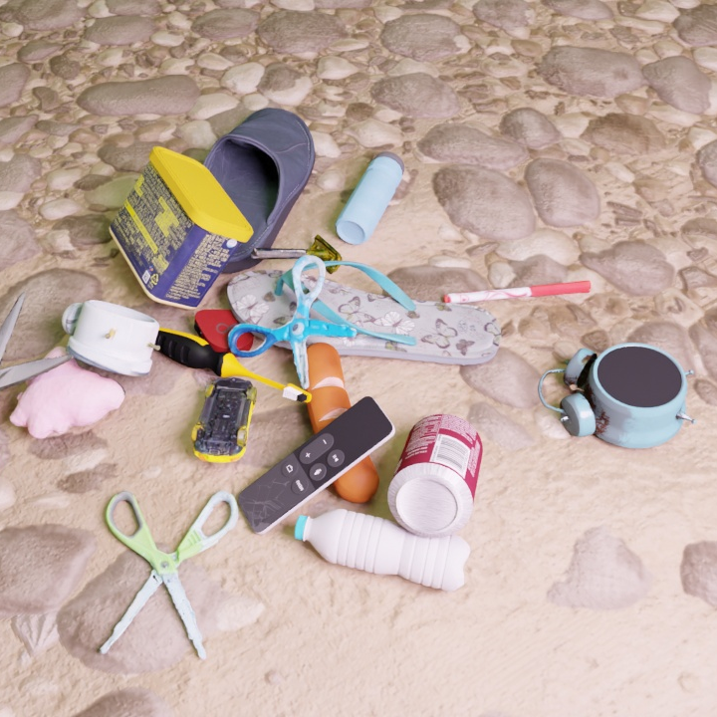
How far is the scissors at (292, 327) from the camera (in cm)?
84.5
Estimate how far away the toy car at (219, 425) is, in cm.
83.0
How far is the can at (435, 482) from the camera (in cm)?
73.2
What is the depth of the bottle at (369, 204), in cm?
99.4
